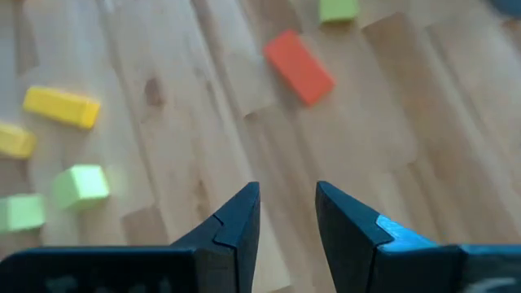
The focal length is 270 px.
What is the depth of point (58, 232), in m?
0.253
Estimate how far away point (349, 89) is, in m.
0.218
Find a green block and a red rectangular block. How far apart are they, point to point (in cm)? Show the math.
Green block: pixel (80, 187), depth ≈ 22.4 cm
Red rectangular block: pixel (288, 55), depth ≈ 21.8 cm
Difference in the image plane ≈ 20.8 cm
Depth difference = 22.4 − 21.8 = 0.6 cm
Total distance = √(difference in the image plane² + depth difference²) = √(20.8² + 0.6²) = 20.8 cm
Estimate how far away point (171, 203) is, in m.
0.234
